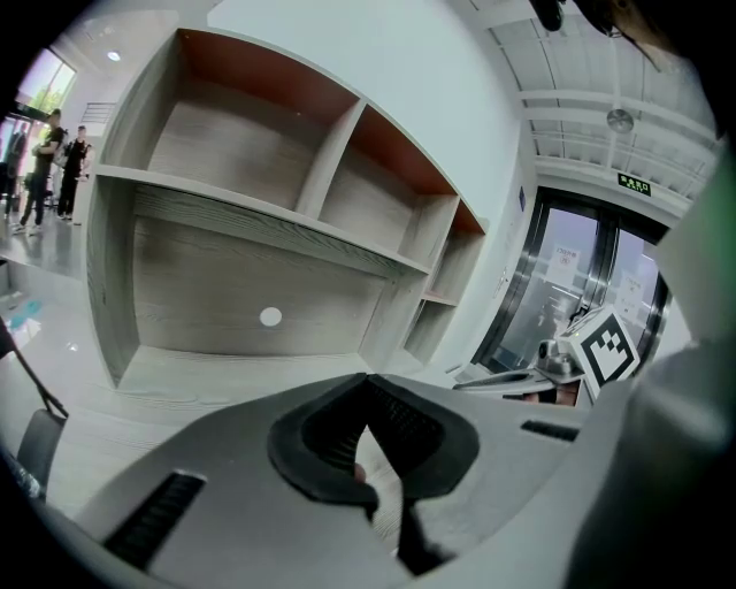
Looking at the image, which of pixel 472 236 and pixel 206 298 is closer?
pixel 206 298

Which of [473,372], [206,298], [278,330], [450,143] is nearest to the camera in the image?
[206,298]

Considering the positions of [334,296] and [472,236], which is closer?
[334,296]

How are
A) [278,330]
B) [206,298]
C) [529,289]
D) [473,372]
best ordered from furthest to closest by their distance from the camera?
1. [473,372]
2. [529,289]
3. [278,330]
4. [206,298]

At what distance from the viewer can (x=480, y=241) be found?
552 millimetres

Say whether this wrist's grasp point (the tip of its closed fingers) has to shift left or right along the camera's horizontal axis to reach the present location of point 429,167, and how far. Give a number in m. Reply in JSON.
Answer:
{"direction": "right", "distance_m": 0.125}

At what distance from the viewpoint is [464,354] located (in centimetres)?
166.9

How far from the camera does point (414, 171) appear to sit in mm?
355

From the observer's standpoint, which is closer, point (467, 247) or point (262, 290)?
point (262, 290)

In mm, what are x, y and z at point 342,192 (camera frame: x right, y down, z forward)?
(-57, -224, 357)

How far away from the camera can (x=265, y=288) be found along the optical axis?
0.34m

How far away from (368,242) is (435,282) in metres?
0.48

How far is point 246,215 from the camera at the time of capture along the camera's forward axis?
0.26m

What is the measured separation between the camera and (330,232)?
242mm

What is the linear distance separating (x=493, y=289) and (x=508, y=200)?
79.5cm

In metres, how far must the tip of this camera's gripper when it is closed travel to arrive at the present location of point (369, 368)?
0.45

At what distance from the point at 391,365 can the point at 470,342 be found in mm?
1455

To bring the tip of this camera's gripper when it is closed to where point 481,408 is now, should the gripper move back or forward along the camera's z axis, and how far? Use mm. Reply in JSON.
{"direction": "back", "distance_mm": 57}

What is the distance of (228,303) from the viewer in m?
0.31

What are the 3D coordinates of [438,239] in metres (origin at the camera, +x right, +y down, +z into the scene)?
(0.178, -0.131, 0.406)

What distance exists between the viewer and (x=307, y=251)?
1.148 ft

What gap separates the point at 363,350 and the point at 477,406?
52.6 cm

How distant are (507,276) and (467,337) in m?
0.84

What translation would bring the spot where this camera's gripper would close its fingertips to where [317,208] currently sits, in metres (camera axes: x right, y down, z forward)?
(-0.076, -0.168, 0.110)

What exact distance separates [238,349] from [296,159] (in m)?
0.44

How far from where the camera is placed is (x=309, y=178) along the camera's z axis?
266 millimetres

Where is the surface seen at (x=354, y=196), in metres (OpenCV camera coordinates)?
(-0.030, -0.226, 0.376)
